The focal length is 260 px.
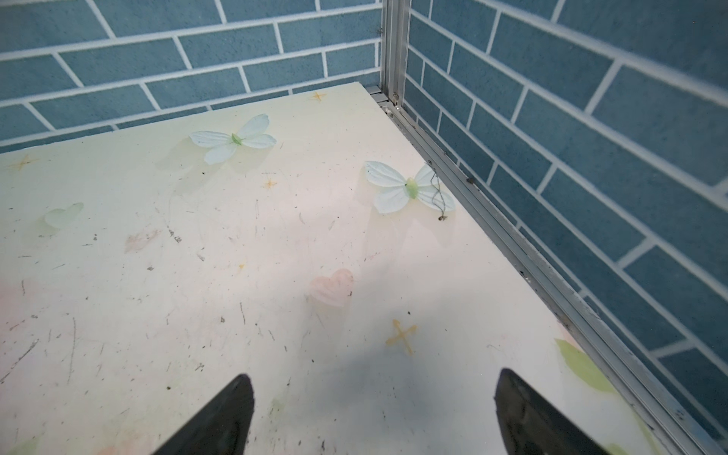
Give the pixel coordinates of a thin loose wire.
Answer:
(437,197)

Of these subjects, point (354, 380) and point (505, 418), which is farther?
point (354, 380)

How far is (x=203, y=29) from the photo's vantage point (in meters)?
0.33

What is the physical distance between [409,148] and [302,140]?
14.3 cm

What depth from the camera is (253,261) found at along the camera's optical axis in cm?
23.4

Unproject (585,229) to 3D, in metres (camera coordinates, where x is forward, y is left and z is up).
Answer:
(0.237, -0.199, 0.008)

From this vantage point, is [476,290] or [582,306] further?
[582,306]

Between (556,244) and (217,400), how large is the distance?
31.1cm

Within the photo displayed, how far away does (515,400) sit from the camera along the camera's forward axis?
0.08 metres

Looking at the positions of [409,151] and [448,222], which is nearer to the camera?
[448,222]

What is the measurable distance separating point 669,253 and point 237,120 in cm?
48.2

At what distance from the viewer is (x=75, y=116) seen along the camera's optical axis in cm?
34.0

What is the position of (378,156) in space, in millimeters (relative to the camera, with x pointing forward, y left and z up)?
(324, -11, 97)

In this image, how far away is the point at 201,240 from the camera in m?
0.25

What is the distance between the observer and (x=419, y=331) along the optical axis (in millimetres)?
197

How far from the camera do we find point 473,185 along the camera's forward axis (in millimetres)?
357

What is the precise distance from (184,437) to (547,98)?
315 mm

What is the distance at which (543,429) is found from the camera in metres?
0.07
